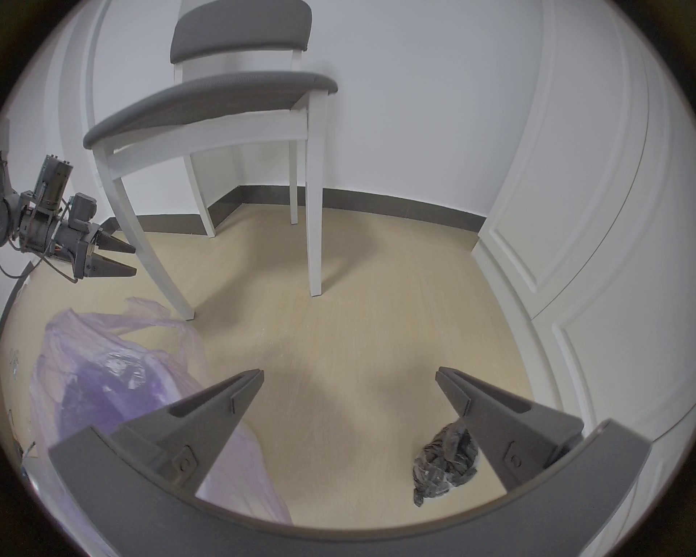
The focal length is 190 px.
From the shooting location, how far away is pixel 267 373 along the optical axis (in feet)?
1.086

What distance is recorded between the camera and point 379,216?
82.2 cm

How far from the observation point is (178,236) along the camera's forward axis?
60.2 cm

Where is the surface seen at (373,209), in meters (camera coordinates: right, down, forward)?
(0.118, -0.312, 0.820)

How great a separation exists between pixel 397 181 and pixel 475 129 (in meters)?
0.397

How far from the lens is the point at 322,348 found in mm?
384

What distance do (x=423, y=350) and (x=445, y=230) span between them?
638 millimetres

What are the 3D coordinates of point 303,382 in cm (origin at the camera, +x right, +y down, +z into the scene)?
(-8.6, 20.1, 32.9)

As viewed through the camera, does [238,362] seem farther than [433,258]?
No

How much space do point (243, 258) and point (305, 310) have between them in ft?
0.943

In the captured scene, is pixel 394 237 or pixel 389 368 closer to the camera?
pixel 389 368

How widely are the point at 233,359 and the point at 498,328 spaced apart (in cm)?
69.3

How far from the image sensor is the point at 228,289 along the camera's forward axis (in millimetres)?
459

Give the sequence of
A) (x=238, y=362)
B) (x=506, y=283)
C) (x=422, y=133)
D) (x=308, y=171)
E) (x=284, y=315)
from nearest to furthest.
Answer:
(x=308, y=171) → (x=238, y=362) → (x=284, y=315) → (x=506, y=283) → (x=422, y=133)

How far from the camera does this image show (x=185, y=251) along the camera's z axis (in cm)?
54.2

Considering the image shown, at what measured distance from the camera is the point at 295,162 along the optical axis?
545mm

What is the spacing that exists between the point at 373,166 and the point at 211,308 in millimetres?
750

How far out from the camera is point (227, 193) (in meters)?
0.683

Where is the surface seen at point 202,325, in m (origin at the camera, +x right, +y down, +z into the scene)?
(-0.349, 0.112, 0.377)

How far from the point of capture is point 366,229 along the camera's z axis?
728 mm

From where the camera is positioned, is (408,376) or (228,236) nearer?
(408,376)

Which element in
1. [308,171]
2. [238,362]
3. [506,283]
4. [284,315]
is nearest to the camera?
[308,171]

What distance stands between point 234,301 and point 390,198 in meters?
0.718
